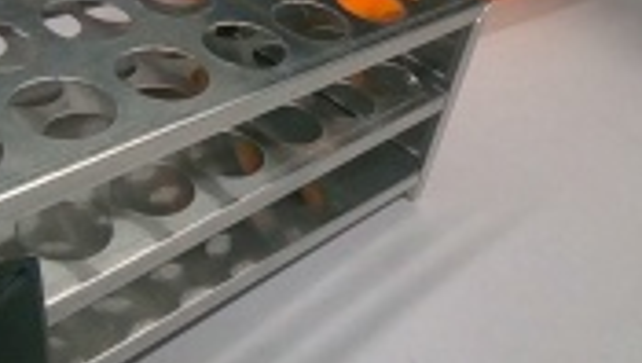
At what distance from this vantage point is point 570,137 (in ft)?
1.081

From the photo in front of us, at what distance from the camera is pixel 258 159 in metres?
0.200

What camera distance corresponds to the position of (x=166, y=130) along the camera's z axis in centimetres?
15.0

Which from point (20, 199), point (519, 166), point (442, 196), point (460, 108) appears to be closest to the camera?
point (20, 199)

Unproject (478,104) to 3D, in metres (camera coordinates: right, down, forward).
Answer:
(0.067, -0.032, 0.334)

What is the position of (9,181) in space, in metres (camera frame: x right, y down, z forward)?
(-0.049, 0.000, 0.130)

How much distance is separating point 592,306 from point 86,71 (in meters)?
0.173

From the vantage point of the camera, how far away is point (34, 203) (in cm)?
13.3

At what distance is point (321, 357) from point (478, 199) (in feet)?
0.327

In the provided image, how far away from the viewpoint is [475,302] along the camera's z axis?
9.41 inches

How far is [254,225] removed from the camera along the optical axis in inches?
8.58

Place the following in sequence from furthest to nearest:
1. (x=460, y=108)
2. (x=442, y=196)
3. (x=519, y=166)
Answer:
1. (x=460, y=108)
2. (x=519, y=166)
3. (x=442, y=196)

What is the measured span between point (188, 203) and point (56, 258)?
3.2 centimetres

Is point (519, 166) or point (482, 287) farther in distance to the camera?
point (519, 166)

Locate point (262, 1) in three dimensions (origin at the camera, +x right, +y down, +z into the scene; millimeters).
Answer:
(-14, -43, 196)

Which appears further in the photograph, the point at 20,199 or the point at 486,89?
the point at 486,89

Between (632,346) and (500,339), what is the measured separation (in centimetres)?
4.5

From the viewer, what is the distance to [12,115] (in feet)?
0.465

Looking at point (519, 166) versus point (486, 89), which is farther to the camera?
point (486, 89)

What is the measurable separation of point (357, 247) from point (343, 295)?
22mm

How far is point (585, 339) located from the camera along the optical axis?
0.237 m

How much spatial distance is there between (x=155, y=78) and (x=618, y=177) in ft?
0.692

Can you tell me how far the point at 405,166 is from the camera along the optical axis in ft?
0.860
